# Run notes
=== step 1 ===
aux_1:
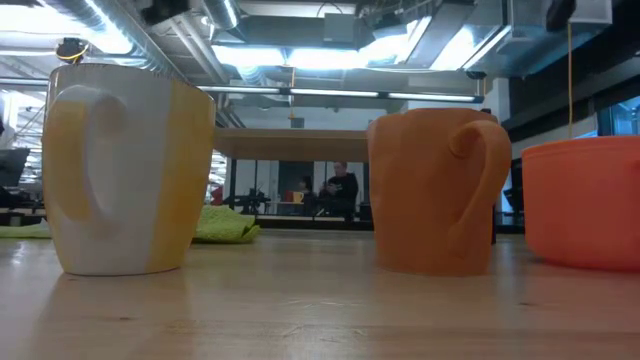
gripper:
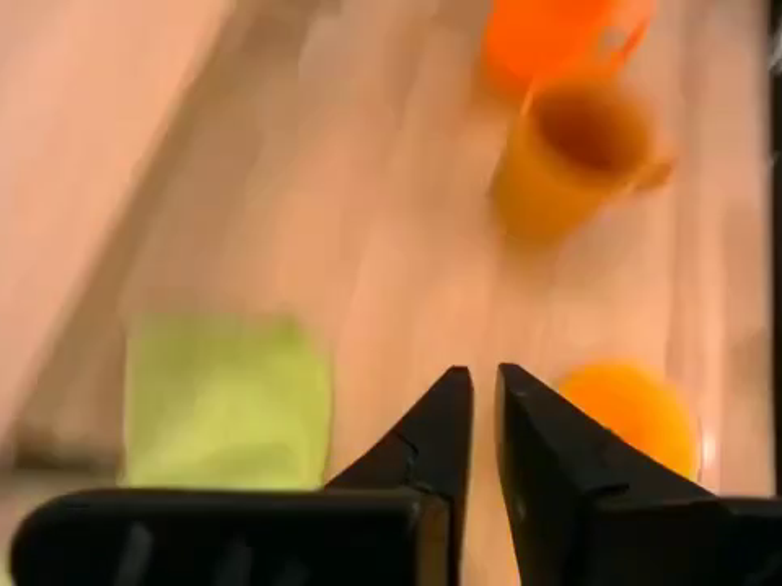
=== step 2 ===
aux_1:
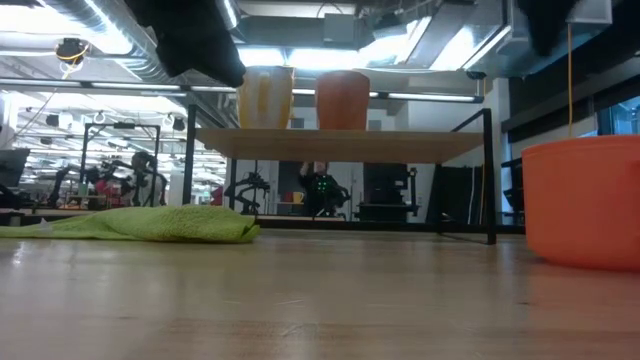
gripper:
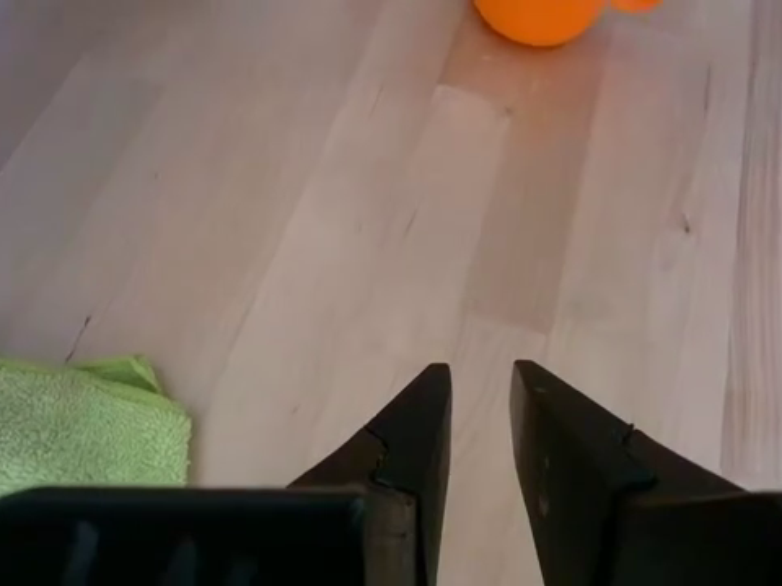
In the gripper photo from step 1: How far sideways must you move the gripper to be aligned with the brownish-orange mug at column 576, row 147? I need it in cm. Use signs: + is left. -9.4
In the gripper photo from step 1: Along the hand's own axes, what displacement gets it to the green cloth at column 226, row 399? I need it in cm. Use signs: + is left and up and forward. [12.3, -9.3, 15.1]
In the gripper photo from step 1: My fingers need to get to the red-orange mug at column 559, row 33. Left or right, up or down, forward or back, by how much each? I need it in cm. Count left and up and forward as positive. [-8.2, 10.8, 33.7]
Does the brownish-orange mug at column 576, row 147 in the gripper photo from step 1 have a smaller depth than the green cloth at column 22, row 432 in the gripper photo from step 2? No
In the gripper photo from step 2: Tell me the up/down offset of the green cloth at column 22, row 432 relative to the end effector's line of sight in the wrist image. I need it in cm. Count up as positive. -5.5
